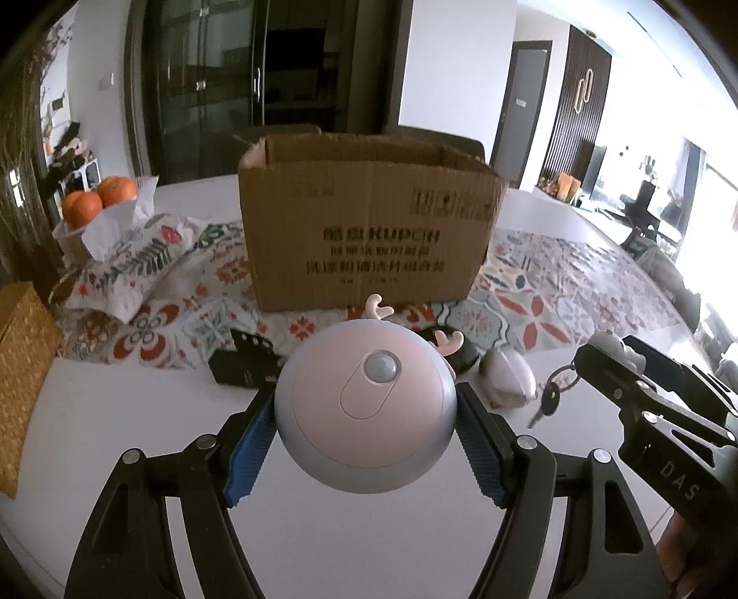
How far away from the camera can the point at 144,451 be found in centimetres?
15.9

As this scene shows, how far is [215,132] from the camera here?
1.21 meters

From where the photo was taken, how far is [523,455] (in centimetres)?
6.5

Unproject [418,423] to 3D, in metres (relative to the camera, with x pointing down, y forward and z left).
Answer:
(0.037, 0.090, -0.018)

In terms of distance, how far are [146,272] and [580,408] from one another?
0.51m

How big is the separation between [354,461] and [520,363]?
0.20 meters

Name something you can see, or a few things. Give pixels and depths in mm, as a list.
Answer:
- black box (240, 364): 205 mm
- tissue pack (129, 263): 243 mm
- open cardboard box (369, 231): 229 mm
- round pink night light (365, 410): 91 mm

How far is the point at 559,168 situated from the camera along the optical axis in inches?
84.48

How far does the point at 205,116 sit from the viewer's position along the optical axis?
1.13m

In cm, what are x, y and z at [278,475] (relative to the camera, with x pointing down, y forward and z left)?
(11.6, 17.2, 6.3)

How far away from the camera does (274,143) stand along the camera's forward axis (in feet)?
0.90

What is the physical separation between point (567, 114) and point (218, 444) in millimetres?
3244

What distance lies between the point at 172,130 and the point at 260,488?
187.9 centimetres

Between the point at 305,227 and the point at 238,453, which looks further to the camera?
the point at 305,227

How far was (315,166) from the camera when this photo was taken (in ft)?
0.59

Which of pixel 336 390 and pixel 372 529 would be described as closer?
pixel 336 390

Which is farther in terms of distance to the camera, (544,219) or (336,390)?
(544,219)

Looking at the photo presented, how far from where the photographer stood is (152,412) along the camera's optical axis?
0.19 m
